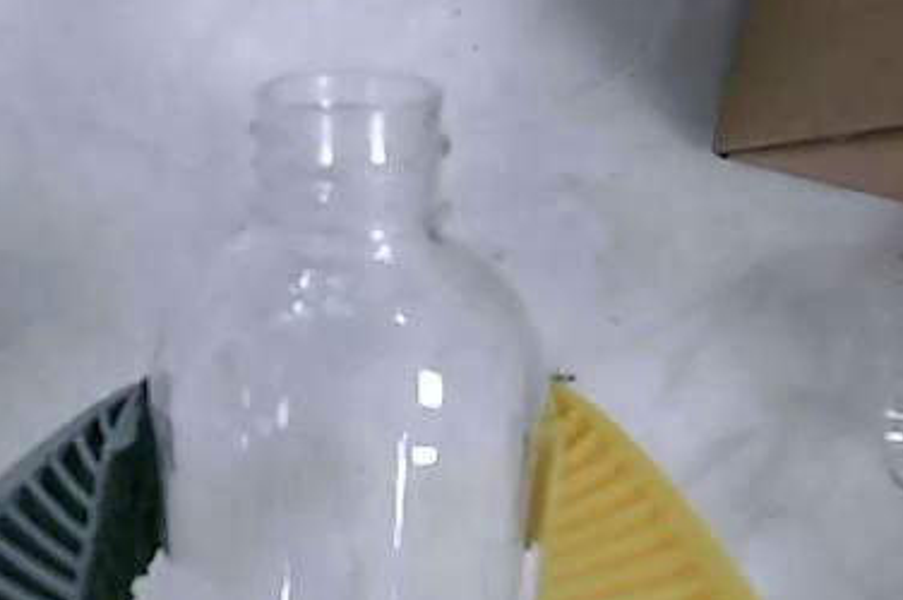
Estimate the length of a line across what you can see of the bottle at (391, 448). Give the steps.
Physical size ≈ 4.3 cm
Edge pixels: (162, 448), (524, 448)
Apparent size = 524 - 162 = 362 px
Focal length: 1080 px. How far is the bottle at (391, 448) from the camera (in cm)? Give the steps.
Distance from the camera = focal length · physical size / apparent size = 1080 · 4.3 / 362 = 12.8 cm
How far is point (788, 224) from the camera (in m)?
0.161
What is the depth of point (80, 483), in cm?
11.2
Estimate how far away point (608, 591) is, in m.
0.098
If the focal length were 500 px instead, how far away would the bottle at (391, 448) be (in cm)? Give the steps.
Distance from the camera = focal length · physical size / apparent size = 500 · 4.3 / 362 = 5.9 cm
